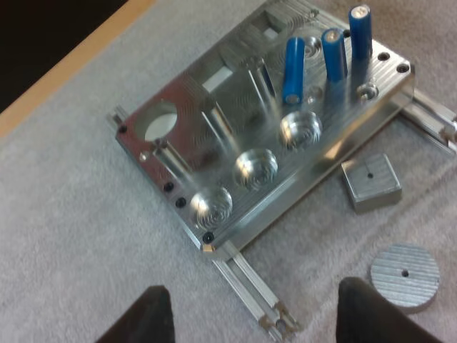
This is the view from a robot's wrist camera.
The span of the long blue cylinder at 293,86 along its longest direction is 2.5 inches.
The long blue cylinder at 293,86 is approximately 0.7 inches in width.
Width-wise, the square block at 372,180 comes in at 1.6 inches.
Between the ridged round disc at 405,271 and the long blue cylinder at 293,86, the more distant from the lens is the long blue cylinder.
